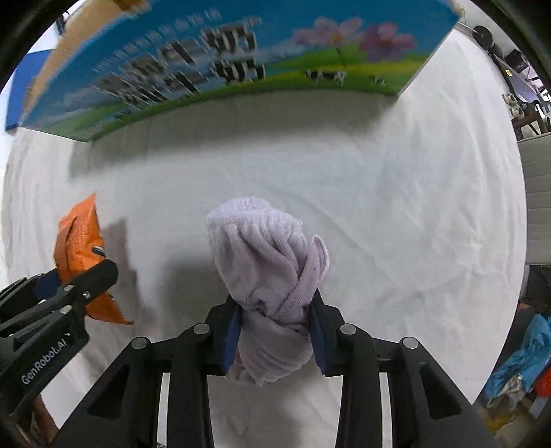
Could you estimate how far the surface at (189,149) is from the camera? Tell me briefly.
From the viewpoint of this photo, the surface at (189,149) is 13.3 cm away.

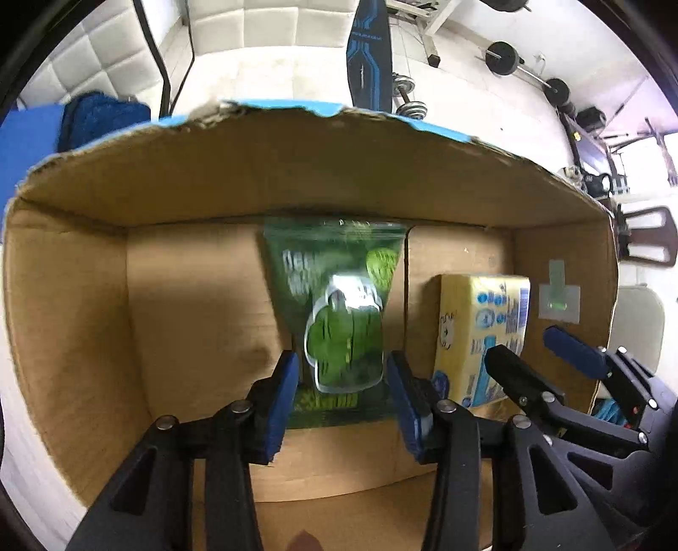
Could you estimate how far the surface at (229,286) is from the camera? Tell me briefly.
From the viewpoint of this photo, the surface at (229,286) is 15.5 cm away.

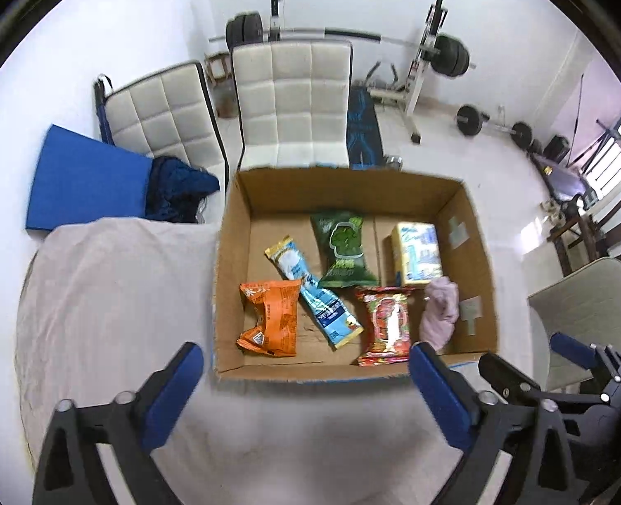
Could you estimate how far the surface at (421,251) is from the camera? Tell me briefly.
From the viewpoint of this photo, the surface at (421,251) is 33.5 cm away.

